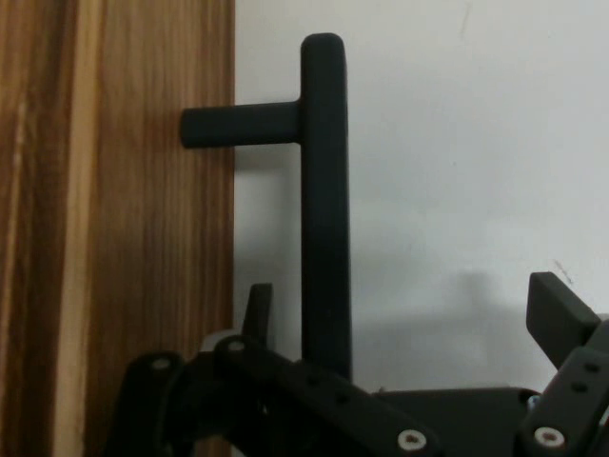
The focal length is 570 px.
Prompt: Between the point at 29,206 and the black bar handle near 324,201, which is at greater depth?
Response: The black bar handle near 324,201

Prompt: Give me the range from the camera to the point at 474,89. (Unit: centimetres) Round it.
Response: 24 centimetres

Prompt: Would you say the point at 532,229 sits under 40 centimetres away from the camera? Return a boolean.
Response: True

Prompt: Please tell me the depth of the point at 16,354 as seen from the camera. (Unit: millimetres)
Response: 113 millimetres

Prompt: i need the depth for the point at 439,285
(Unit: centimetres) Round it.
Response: 23 centimetres

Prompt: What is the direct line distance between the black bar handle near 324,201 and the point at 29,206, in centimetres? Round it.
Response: 8 centimetres

